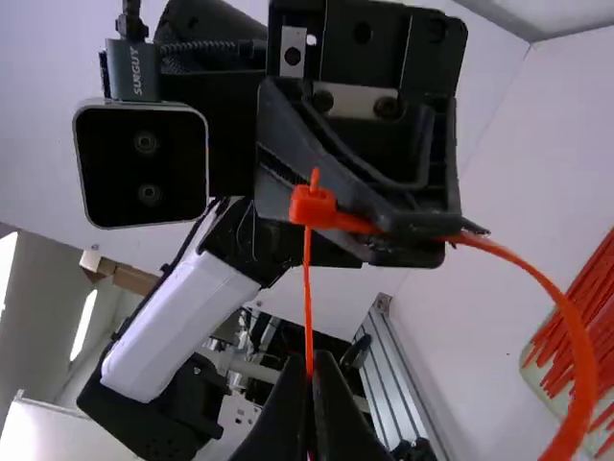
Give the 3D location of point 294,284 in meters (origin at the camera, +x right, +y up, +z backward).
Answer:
(-0.034, -0.118, -0.898)

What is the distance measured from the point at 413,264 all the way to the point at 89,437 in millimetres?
4493

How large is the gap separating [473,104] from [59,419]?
4.37m

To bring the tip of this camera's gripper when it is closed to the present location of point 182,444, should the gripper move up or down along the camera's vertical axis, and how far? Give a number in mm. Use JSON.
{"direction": "down", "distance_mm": 160}

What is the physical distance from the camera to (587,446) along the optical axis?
0.39 m

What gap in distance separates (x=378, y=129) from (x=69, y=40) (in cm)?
80.8

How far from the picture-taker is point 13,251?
2.95 m

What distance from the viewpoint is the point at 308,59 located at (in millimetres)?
136

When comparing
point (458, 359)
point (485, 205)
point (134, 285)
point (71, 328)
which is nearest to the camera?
point (458, 359)

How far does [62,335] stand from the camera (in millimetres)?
3924

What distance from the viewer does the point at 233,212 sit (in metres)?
0.24

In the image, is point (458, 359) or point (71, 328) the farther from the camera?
point (71, 328)

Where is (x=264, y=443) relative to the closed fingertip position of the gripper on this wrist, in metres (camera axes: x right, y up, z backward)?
(-0.007, 0.004, 0.039)

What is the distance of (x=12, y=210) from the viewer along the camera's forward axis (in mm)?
798

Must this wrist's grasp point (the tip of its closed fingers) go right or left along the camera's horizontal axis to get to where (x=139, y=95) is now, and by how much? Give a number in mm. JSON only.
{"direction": "left", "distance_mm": 58}

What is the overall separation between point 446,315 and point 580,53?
1.624 ft

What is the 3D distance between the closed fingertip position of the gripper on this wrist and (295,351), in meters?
1.97

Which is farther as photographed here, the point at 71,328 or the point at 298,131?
the point at 71,328

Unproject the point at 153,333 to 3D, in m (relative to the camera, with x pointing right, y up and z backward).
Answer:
(-0.124, -0.079, -0.301)

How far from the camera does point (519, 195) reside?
62.8 centimetres

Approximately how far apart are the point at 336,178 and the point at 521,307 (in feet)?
1.83

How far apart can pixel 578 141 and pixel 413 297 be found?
1.398 feet

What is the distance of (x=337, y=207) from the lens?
3.19 inches

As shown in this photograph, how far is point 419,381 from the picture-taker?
0.69m

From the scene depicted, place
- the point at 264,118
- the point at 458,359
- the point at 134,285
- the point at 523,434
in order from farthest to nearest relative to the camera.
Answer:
the point at 134,285, the point at 458,359, the point at 523,434, the point at 264,118

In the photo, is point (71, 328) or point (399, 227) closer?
point (399, 227)

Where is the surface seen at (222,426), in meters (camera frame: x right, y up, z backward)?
(-0.086, -0.191, -0.372)
